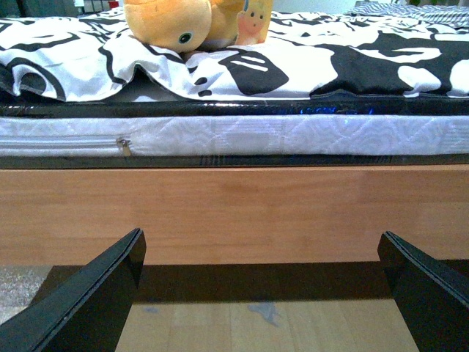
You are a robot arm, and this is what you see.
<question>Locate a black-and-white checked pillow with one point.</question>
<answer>The camera can't see the black-and-white checked pillow from here.</answer>
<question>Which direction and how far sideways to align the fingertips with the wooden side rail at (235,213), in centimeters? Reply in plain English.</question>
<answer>From here, 0.7cm to the left.</answer>
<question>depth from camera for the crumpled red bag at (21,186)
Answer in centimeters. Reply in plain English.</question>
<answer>No crumpled red bag in view, so I can't say.</answer>
